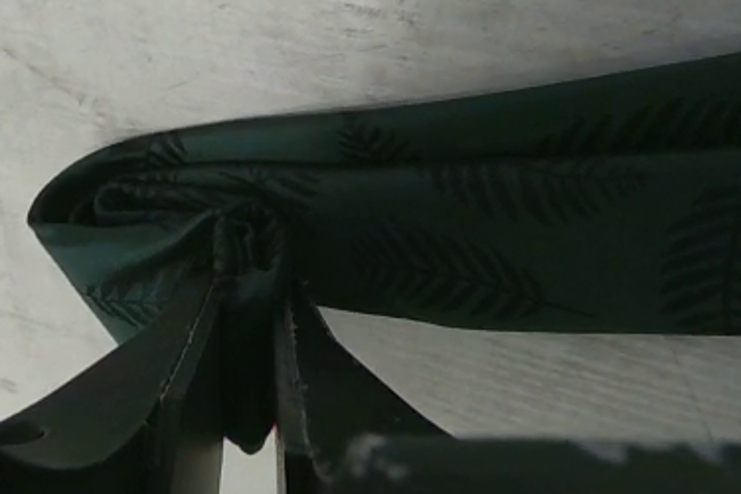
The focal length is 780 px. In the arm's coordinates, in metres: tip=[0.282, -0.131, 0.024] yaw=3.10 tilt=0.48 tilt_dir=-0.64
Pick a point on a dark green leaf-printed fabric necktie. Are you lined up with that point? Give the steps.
Dark green leaf-printed fabric necktie: at (726, 192)
Going straight down, the gripper lands at: (279, 249)
Offset right in the picture ≈ 0.070 m
Offset up in the picture ≈ 0.041 m
Picture right, in the arm's axes = (cos(yaw), sin(yaw)) = (cos(3.10), sin(3.10)) = (-0.999, 0.042)
Picture up, in the arm's axes = (-sin(yaw), cos(yaw)) = (-0.042, -0.999)
Move = offset right × picture right + offset up × picture up = 0.070 × (-0.999, 0.042) + 0.041 × (-0.042, -0.999) = (-0.072, -0.038) m
New position = tip + move = (0.282, -0.131) + (-0.072, -0.038) = (0.210, -0.169) m
Distance to move = √((-0.072)² + (-0.038)²) = 0.081 m
Lined up (within 0.02 m)? 0.081 ≥ 0.02, so no
